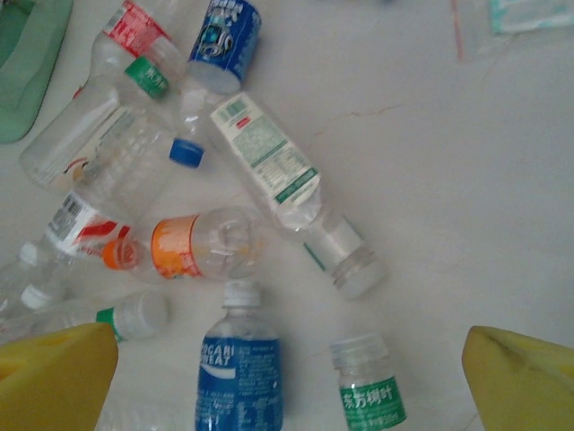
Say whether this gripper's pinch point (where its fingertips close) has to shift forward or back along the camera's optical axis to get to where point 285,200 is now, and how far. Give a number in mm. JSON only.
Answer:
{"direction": "forward", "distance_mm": 181}

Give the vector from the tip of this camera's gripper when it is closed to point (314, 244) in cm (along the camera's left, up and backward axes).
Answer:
(-2.1, 1.1, -18.1)

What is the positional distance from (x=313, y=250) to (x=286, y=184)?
0.056 m

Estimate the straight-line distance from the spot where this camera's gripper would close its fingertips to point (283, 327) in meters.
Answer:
0.219

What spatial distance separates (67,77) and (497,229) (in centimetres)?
54.7

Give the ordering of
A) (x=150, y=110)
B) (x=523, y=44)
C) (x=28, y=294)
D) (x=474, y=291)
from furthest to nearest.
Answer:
(x=150, y=110)
(x=28, y=294)
(x=523, y=44)
(x=474, y=291)

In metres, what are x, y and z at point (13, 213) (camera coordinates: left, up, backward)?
(0.348, 0.003, -0.447)

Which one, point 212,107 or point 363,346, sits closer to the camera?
point 363,346

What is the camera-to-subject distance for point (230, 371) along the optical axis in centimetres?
24.9

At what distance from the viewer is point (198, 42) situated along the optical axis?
0.341 metres

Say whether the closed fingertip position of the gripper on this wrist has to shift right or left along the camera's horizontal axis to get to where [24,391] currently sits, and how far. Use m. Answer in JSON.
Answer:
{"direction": "left", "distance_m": 0.049}

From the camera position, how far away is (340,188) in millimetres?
322

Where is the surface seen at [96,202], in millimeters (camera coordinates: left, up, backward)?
(178, 12, -331)

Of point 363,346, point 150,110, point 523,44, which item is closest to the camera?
point 363,346

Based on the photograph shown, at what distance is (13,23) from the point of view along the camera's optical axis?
1.428 ft

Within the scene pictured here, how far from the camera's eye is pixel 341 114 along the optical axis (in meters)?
0.340

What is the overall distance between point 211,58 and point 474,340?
0.326 m

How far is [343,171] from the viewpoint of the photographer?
0.325 meters

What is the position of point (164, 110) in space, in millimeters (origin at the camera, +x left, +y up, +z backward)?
(141, 122, -411)

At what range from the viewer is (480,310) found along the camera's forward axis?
0.265m

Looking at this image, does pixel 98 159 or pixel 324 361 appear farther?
pixel 98 159

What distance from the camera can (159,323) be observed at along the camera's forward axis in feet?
1.067

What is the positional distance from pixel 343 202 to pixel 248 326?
5.28 inches

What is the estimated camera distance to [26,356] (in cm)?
7.2

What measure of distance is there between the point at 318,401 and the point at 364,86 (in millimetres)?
285

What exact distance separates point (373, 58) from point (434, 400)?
11.95 inches

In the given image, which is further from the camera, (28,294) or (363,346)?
(28,294)
